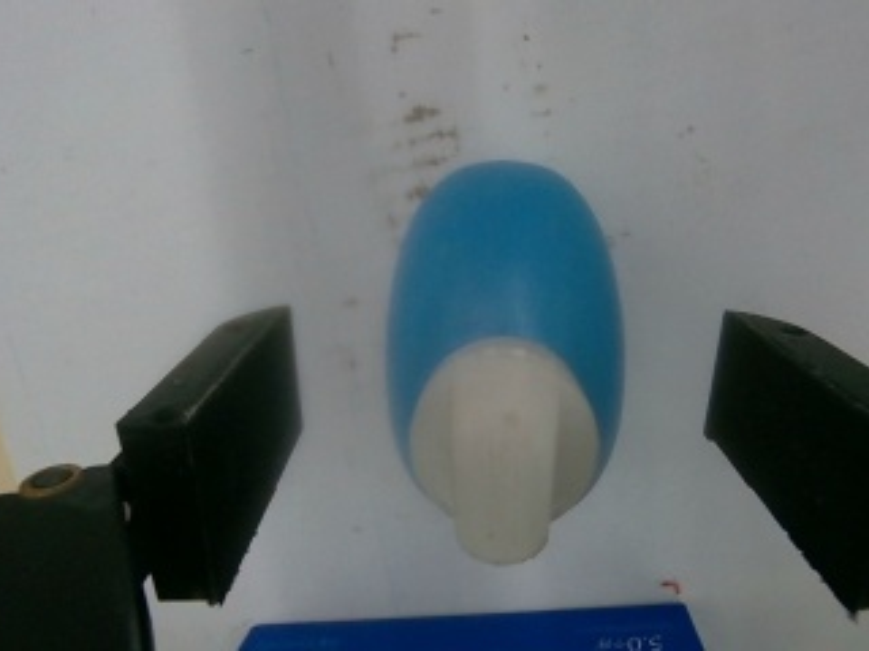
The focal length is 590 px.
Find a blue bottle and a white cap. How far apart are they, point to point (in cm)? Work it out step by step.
Blue bottle: pixel (509, 297), depth ≈ 11.4 cm
White cap: pixel (495, 470), depth ≈ 9.5 cm
Gap in the image plane ≈ 2.9 cm
Depth gap = 11.4 - 9.5 = 1.9 cm
Distance = √(gap in the image plane² + depth gap²) = √(2.9² + 1.9²) = 3.5 cm
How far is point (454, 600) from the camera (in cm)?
32.6
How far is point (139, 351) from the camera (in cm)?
30.9
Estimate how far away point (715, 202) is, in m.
0.266
